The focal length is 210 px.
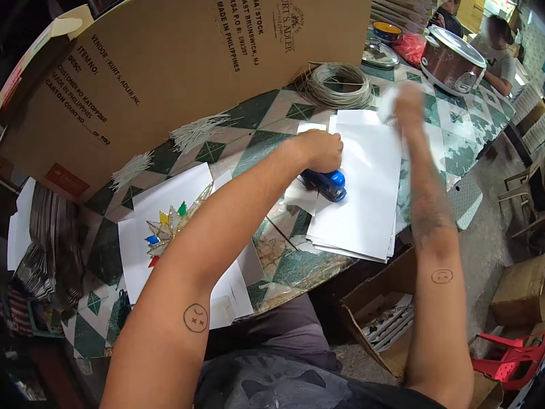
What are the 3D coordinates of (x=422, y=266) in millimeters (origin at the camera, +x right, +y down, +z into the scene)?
(250, 106, 274)

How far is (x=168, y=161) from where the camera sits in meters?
0.503

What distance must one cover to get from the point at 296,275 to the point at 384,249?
178mm

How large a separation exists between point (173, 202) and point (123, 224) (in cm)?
16.0

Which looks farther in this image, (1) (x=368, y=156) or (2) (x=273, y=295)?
(1) (x=368, y=156)

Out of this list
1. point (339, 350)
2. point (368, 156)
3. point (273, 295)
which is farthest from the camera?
point (339, 350)

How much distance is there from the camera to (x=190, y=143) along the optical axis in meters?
0.504

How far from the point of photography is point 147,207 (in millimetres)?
457

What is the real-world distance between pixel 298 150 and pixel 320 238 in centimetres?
17.4

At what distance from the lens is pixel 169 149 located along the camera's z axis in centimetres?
51.1

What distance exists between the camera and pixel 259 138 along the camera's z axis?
496 millimetres

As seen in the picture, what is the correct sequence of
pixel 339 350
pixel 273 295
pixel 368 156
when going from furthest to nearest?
pixel 339 350 → pixel 368 156 → pixel 273 295

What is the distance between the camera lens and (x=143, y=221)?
0.437m

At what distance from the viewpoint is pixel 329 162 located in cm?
33.9

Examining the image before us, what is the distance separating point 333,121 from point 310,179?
0.178m

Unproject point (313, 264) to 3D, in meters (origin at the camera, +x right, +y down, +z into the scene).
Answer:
(0.076, 0.113, 0.378)

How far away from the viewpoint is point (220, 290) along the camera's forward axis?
37.9cm

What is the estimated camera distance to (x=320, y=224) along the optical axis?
39.7 centimetres

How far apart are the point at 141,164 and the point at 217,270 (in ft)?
1.481

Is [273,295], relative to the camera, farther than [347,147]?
No

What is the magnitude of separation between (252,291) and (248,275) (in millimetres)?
30

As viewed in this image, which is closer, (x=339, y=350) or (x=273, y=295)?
(x=273, y=295)

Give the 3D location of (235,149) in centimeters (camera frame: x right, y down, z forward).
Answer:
(-8.9, -13.2, 49.2)
